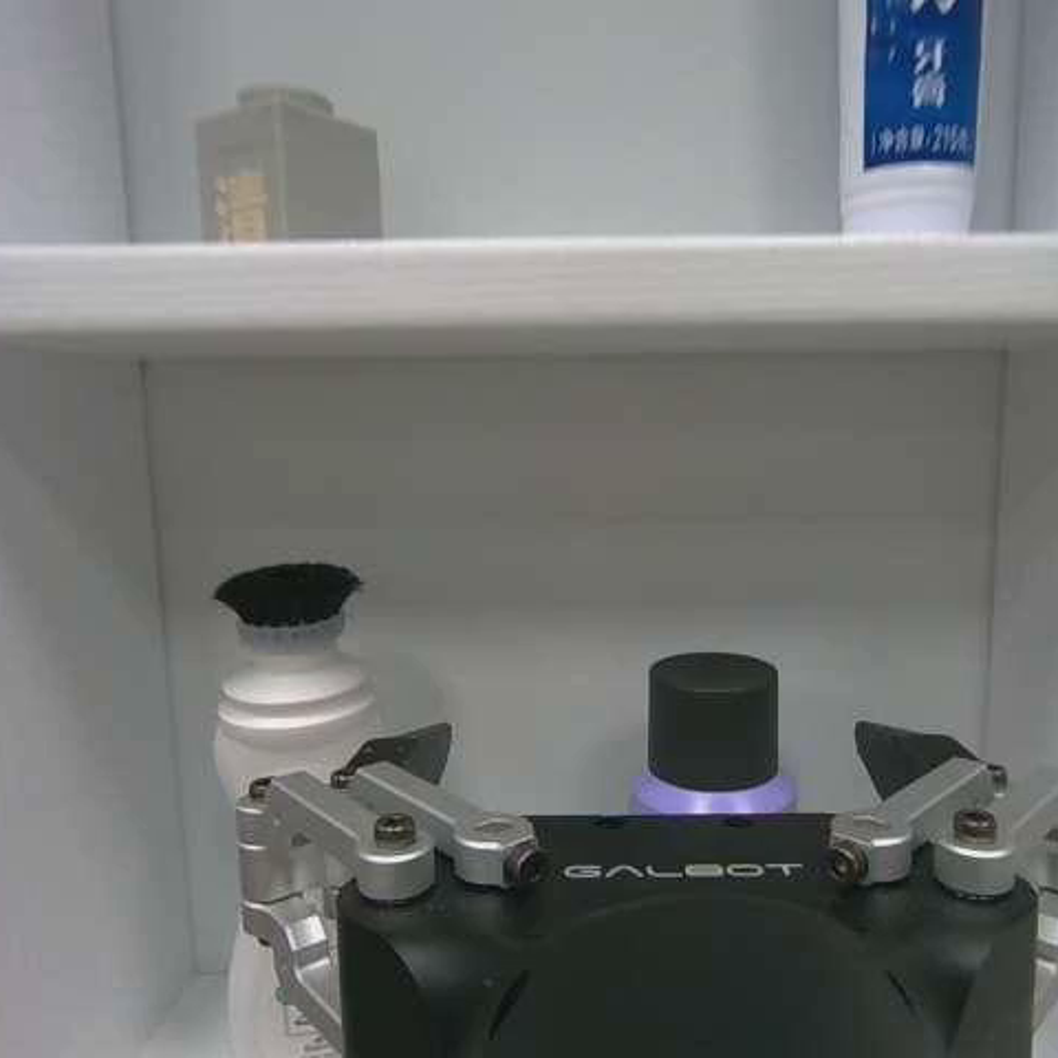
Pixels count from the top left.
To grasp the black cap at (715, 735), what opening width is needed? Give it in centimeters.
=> 3.2 centimeters
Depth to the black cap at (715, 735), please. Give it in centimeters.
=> 21.3 centimeters
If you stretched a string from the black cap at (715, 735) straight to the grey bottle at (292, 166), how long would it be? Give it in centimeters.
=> 17.1 centimeters
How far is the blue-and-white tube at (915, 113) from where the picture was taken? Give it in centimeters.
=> 21.2 centimeters
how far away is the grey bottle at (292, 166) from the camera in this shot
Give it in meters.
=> 0.205 meters
